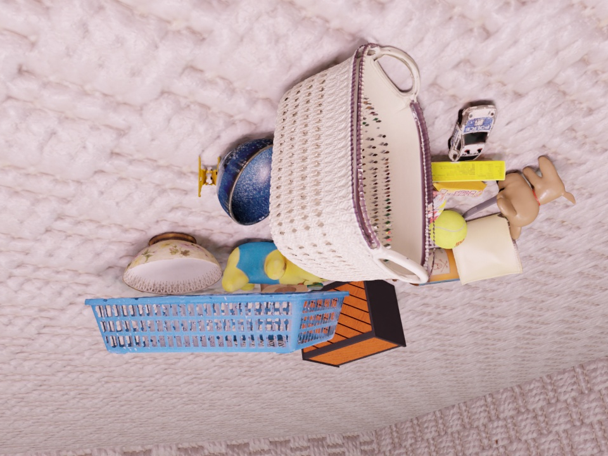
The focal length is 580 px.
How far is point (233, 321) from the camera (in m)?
0.92
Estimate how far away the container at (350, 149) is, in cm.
62.8
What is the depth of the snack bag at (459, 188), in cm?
91.7
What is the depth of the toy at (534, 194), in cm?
90.3
